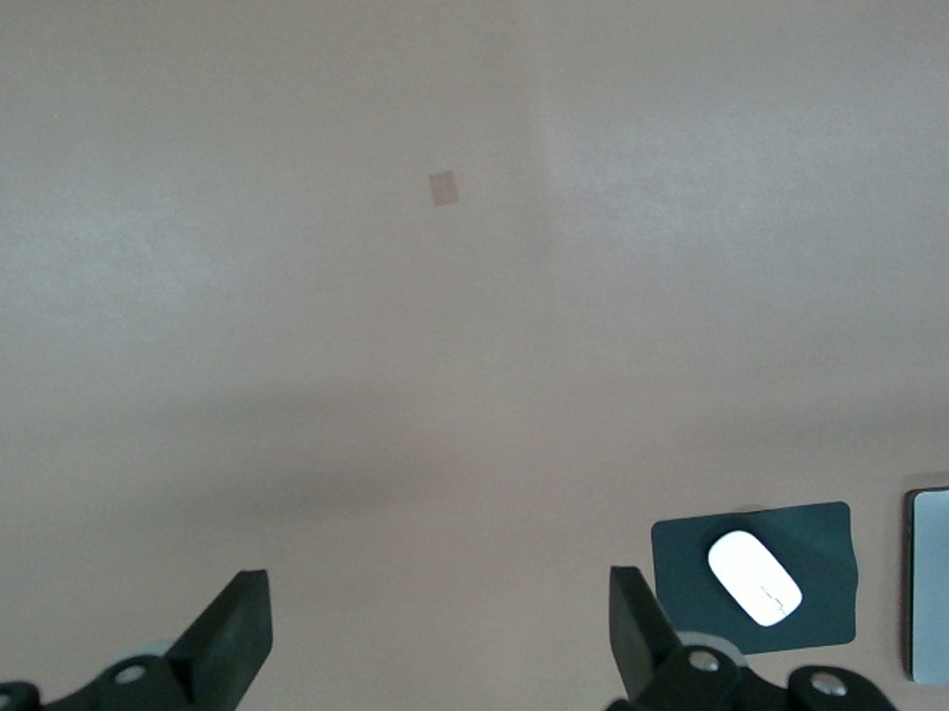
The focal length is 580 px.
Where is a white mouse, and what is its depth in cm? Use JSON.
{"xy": [752, 576], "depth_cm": 57.8}
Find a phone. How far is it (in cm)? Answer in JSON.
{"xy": [927, 504], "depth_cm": 57.7}
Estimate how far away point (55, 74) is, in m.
0.528
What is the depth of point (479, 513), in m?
0.589
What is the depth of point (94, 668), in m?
0.617
